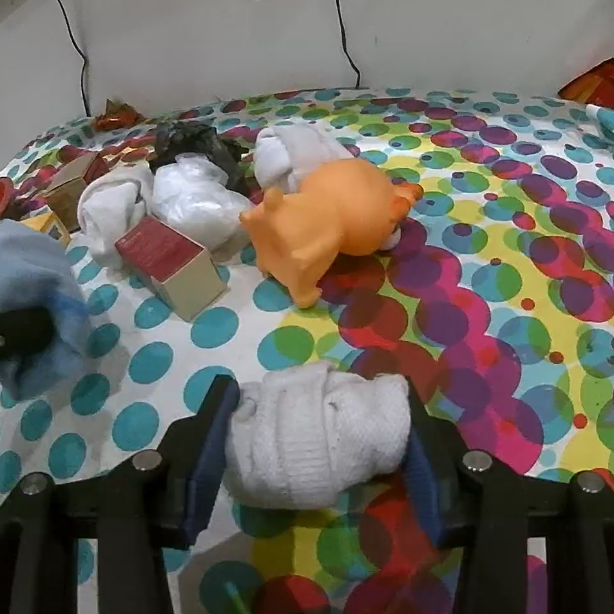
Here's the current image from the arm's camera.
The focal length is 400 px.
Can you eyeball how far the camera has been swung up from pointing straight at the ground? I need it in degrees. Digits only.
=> 41
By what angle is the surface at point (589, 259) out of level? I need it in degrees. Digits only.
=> 0
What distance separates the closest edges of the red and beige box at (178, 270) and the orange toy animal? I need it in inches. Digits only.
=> 0.8
